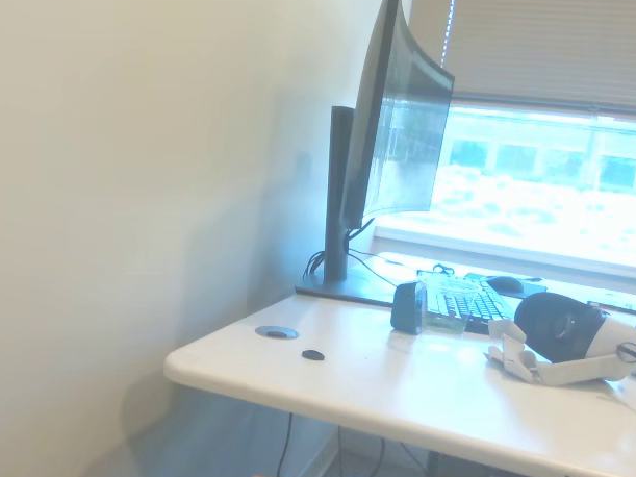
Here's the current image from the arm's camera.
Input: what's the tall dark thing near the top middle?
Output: a curved monitor
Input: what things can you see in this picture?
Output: desk, monitor, keyboard, mouse, headset, cables, window, blind
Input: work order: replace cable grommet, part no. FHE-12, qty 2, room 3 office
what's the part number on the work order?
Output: FHE-12
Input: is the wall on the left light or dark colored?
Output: light
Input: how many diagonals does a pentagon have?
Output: a pentagon has five diagonals.
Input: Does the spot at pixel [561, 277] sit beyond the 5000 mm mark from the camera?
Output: No.
